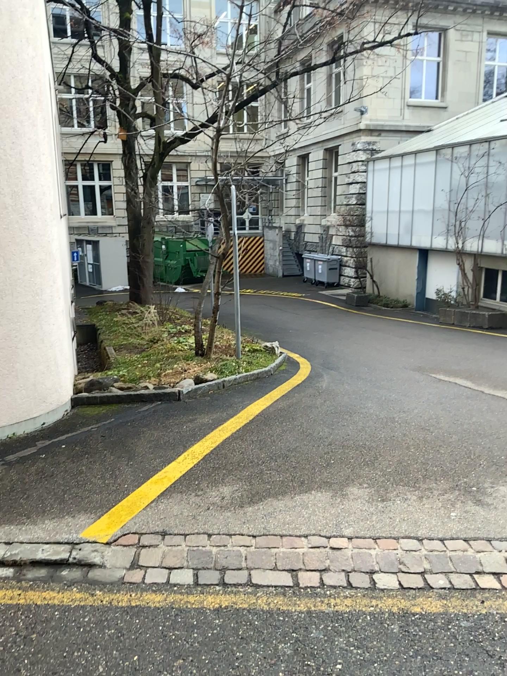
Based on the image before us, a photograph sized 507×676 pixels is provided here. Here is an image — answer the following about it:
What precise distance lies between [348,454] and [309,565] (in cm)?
146

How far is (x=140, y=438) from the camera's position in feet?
13.6

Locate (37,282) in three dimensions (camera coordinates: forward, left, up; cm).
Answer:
(429, 165, 37)

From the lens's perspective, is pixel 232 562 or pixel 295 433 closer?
pixel 232 562

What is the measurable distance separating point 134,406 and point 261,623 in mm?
2976

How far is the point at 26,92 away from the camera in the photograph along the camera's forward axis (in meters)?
4.23

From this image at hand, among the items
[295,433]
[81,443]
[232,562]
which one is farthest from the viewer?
[295,433]

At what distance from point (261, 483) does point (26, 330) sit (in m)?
2.09

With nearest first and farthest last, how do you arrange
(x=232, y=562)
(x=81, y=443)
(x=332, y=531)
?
1. (x=232, y=562)
2. (x=332, y=531)
3. (x=81, y=443)

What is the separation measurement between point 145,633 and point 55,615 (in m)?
0.40

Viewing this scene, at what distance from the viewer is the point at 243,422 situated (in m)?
4.58

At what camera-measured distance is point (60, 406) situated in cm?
461

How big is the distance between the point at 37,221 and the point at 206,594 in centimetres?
314

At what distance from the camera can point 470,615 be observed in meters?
2.31

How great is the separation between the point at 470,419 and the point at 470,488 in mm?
1485

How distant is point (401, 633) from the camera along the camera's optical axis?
7.19ft

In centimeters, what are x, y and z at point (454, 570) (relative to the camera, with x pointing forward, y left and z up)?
(255, -92, -109)

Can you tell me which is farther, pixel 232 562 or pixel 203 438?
pixel 203 438

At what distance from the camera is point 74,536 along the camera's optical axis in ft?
9.11

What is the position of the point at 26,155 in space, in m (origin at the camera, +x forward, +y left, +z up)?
(4.22, 1.70, 1.31)

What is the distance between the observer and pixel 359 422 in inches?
183

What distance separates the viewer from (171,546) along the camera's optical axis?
2711mm
